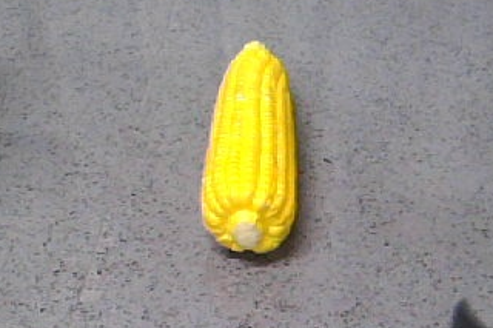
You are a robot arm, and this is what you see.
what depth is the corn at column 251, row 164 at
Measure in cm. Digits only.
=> 38.2
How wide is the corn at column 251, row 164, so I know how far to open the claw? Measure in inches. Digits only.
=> 2.0
